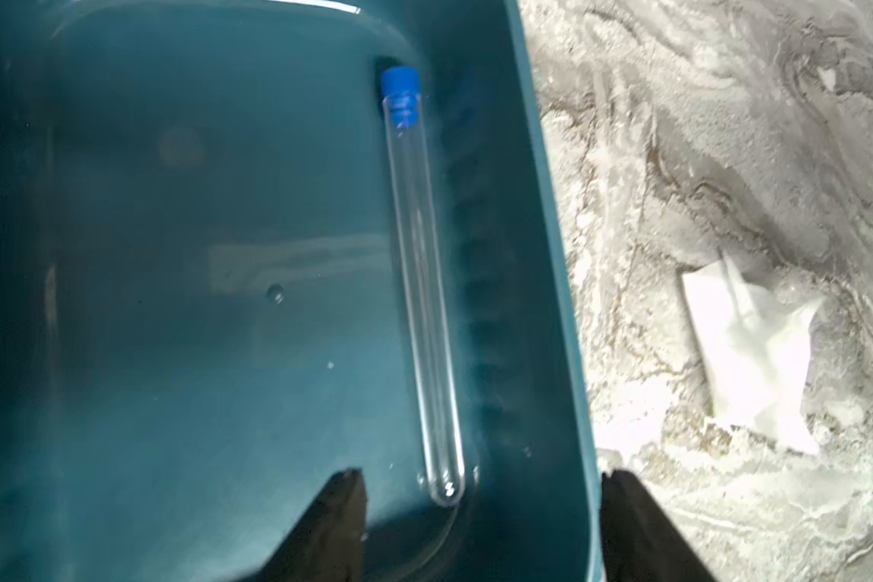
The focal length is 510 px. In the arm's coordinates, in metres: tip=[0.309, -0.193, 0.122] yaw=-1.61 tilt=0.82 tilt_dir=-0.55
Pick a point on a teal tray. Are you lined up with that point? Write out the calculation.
Teal tray: pixel (546, 228)
Spot straight below the gripper: (351, 426)
Offset right in the image ≈ 0.044 m
Offset up in the image ≈ 0.062 m
Image right, in the arm's axes = (cos(yaw), sin(yaw)) = (cos(-1.61), sin(-1.61)) = (-0.039, -0.999)
Image up, in the arm's axes = (-sin(yaw), cos(yaw)) = (0.999, -0.039)
Move = offset right × image right + offset up × image up = 0.044 × (-0.039, -0.999) + 0.062 × (0.999, -0.039) = (0.060, -0.046) m
New position = tip + move = (0.309, -0.193) + (0.060, -0.046) = (0.369, -0.239) m
Length of the move = √(0.060² + (-0.046)²) = 0.076 m
Lined up (within 0.02 m)? 0.076 ≥ 0.02, so no
